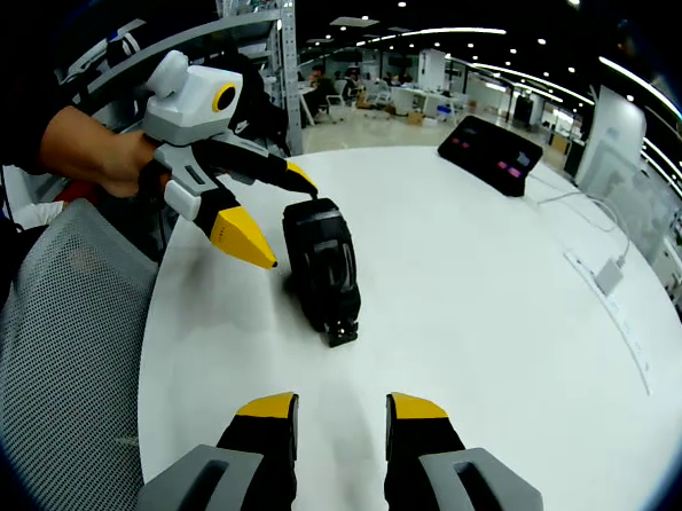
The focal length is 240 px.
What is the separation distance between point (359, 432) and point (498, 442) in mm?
110

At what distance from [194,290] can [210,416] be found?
140 mm

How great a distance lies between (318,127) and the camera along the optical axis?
3341 mm

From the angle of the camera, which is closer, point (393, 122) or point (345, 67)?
point (393, 122)

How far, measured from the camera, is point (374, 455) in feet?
0.395

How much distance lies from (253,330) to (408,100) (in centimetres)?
468.8

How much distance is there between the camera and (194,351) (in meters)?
0.178

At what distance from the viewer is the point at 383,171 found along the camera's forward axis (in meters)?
0.419

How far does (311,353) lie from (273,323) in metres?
0.045

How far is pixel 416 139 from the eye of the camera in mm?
2790

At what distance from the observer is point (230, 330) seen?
195 millimetres

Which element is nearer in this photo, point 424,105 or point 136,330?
point 136,330

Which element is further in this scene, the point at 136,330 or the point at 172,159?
the point at 136,330

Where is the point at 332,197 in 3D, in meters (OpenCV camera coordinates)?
(-0.012, -0.085, 0.352)

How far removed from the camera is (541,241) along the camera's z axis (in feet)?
0.927

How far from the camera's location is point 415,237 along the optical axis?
0.278m

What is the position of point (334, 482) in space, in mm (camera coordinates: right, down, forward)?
(-5, 147, 106)
